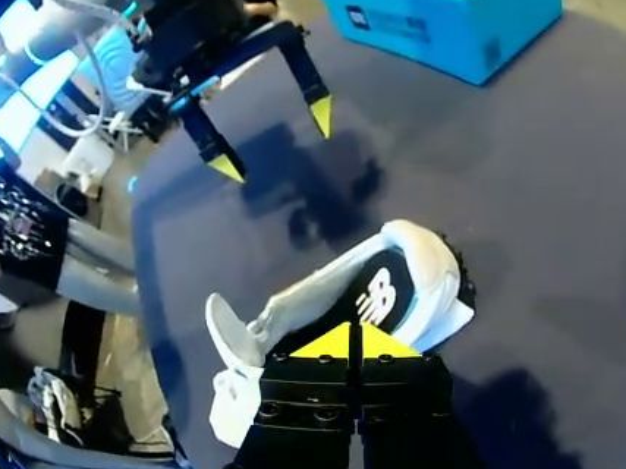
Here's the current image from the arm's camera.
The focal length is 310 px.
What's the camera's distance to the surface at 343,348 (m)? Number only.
0.094

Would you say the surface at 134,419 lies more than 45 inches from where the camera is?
Yep.

